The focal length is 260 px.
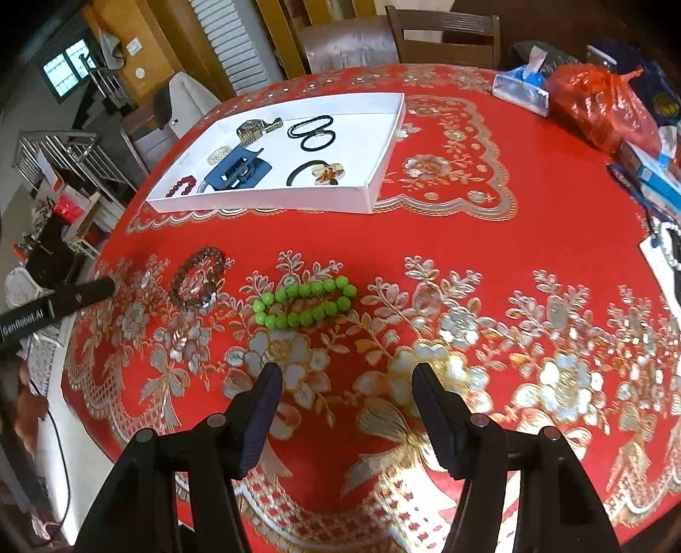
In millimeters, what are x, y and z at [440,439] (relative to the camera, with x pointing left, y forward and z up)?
(-34, 78, -48)

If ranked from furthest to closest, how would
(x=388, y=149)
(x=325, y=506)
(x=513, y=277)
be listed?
(x=388, y=149) → (x=513, y=277) → (x=325, y=506)

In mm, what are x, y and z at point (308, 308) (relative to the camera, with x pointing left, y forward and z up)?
(25, 190, -5)

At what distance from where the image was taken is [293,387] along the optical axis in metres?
0.168

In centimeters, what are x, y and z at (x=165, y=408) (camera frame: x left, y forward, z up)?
(15.7, 17.9, -9.4)

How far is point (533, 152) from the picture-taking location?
0.711 feet

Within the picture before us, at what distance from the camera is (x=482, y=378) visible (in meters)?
0.144

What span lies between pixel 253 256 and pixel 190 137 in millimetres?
507

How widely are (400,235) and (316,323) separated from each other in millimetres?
96

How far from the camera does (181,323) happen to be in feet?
0.696

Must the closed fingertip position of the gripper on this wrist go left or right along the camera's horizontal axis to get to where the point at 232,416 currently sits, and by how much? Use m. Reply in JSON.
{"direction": "left", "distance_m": 0.040}

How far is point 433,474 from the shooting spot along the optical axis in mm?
126

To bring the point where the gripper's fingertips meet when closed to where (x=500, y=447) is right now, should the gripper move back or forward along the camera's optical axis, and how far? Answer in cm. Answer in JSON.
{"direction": "back", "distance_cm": 7.0}

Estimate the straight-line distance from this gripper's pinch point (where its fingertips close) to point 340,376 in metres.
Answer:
0.037

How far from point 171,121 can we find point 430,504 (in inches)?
48.88

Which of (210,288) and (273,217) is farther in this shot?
(273,217)

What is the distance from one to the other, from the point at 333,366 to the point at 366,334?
3.0cm

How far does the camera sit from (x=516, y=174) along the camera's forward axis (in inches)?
8.13

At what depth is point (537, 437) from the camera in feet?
0.208

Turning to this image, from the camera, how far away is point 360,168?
0.799 feet

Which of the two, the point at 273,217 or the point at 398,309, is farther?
the point at 273,217

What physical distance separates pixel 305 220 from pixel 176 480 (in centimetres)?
25.9

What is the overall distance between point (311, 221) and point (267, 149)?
0.580 feet

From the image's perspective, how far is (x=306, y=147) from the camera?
0.913ft

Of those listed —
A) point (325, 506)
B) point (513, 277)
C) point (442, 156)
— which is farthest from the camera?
point (442, 156)

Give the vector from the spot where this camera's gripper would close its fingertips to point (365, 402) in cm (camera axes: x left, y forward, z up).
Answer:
(-1.3, 2.5, -2.6)
